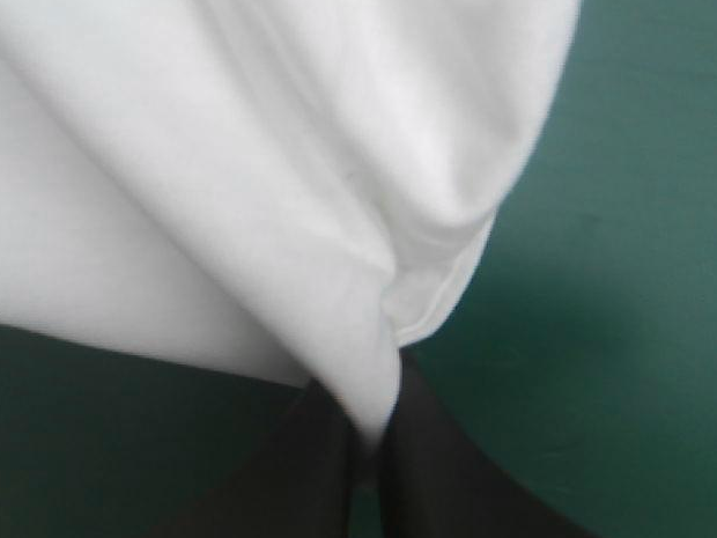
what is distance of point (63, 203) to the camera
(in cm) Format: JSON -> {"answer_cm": 11.7}
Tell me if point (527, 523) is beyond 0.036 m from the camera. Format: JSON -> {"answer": true}
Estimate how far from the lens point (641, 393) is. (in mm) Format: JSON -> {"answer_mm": 121}
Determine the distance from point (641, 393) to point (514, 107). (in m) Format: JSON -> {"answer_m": 0.065}
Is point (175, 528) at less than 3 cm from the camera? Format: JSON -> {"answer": false}
